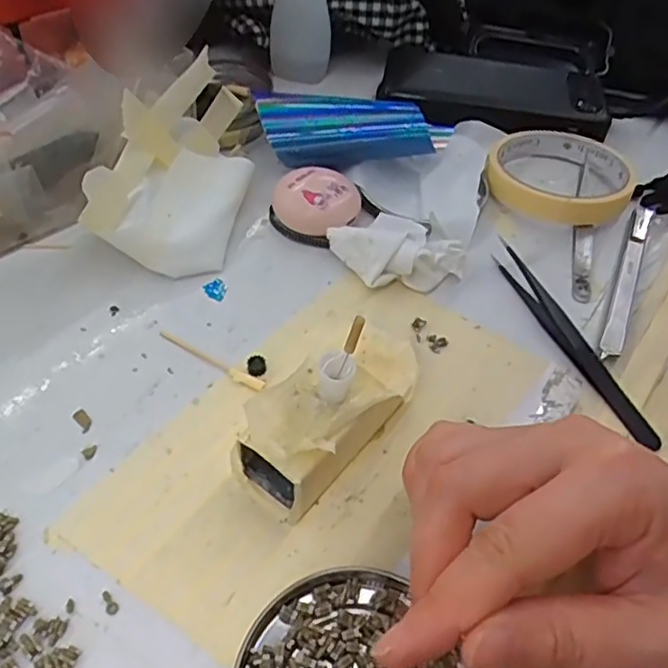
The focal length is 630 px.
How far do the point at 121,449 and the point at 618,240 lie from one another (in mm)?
308

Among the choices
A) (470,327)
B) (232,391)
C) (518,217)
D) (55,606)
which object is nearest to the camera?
(55,606)

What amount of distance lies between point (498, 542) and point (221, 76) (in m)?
0.376

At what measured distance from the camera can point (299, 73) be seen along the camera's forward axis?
1.533 ft

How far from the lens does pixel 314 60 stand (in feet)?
1.519

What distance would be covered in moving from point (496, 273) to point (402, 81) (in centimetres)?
17.5

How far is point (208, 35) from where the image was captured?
0.496 meters

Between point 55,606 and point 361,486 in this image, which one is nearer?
point 55,606

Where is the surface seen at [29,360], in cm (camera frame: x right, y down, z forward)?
(-13.8, 1.2, 28.4)

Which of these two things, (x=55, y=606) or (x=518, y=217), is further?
(x=518, y=217)

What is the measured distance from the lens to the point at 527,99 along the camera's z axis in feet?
1.385

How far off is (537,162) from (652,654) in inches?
13.06

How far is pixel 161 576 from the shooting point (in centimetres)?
22.7

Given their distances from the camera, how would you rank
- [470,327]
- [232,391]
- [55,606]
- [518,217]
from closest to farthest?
[55,606]
[232,391]
[470,327]
[518,217]

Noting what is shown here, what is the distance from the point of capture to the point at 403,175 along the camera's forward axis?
39.5cm

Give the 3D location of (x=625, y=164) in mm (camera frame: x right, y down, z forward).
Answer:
(183, -107, 396)

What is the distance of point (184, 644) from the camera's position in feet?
0.697

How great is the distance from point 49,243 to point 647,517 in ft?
1.013

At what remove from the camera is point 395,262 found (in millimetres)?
327

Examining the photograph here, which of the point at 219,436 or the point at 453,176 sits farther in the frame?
the point at 453,176

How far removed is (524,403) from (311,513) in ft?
0.368

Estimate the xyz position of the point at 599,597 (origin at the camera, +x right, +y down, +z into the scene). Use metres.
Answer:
(0.076, 0.075, 0.180)

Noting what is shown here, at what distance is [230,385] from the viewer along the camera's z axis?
0.284 meters
